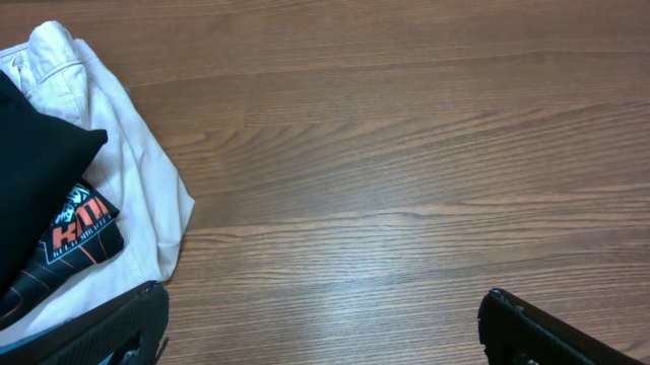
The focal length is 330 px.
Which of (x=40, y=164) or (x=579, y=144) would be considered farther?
(x=579, y=144)

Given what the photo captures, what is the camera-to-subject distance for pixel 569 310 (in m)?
0.33

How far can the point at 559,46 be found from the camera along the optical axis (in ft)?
1.60

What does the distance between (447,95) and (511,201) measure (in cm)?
15.9

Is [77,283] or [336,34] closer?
[77,283]

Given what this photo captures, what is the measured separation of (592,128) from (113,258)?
57.1 cm

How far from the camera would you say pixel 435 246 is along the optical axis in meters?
0.35

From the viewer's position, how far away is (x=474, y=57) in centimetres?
47.2

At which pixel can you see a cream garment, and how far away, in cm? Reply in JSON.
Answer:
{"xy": [133, 163], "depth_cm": 32.4}

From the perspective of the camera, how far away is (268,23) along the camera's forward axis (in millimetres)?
481

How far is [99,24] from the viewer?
1.528 feet

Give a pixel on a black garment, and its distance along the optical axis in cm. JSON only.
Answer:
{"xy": [41, 172], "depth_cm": 23.0}

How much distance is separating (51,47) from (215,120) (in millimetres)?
165

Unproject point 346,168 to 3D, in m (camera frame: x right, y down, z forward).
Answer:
(0.024, -0.017, 0.388)

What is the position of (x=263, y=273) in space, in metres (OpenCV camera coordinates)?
(-0.064, 0.091, 0.335)

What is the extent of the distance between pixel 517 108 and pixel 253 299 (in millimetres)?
406

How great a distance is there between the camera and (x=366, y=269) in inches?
13.43

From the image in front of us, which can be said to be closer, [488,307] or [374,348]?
[488,307]

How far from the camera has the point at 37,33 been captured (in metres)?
0.30
